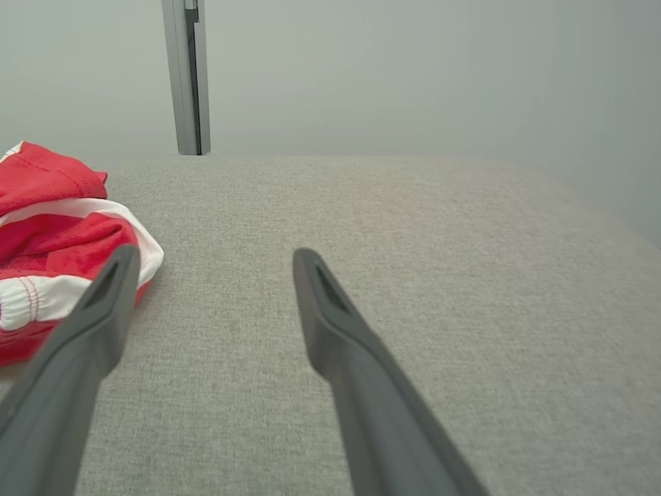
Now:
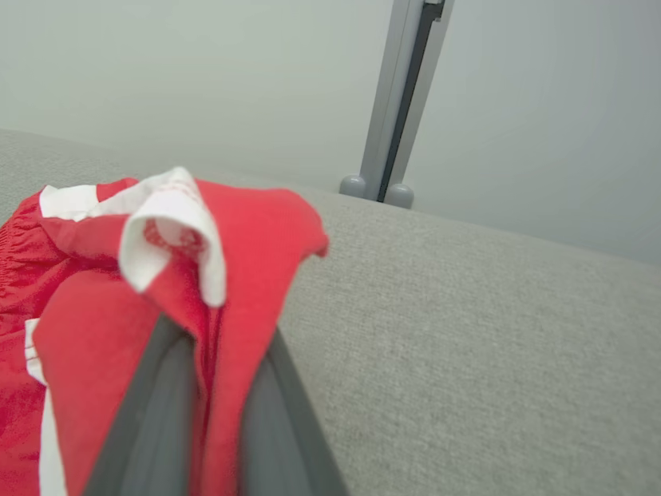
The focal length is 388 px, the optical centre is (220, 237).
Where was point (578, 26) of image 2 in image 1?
[288, 13]
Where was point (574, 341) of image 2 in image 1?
[274, 192]
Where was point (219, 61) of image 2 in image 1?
[35, 74]
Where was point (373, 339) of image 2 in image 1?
[148, 215]
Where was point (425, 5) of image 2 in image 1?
[186, 10]
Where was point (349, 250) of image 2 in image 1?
[139, 178]
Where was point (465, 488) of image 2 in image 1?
[195, 264]
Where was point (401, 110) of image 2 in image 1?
[194, 94]
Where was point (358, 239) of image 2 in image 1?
[146, 171]
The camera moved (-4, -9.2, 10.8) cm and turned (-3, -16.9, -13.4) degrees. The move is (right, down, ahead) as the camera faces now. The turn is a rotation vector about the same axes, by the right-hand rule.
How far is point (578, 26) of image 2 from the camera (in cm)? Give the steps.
Match in image 1: (288, 13)
Lens distortion: too large to triangulate
Depth by eye: about 39.9 cm
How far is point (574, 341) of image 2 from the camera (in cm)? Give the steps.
Match in image 1: (274, 192)
Lens distortion: too large to triangulate
Depth by eye: about 20.8 cm
